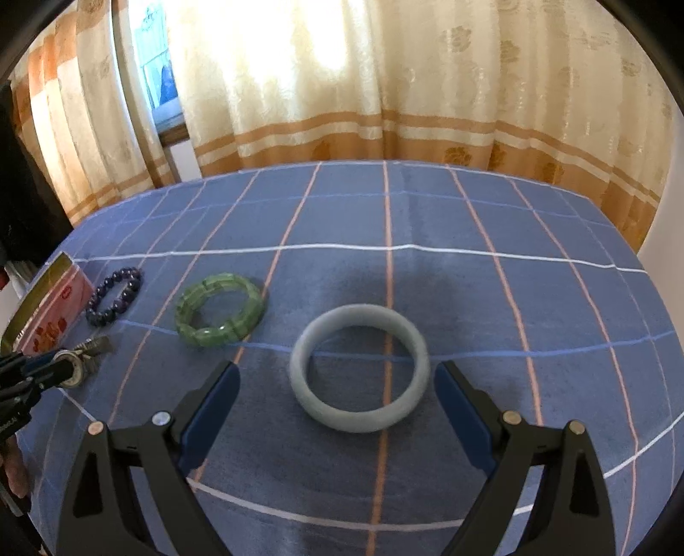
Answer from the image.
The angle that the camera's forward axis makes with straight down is 45 degrees.
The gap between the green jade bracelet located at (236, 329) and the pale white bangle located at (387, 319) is 3.8 centimeters.
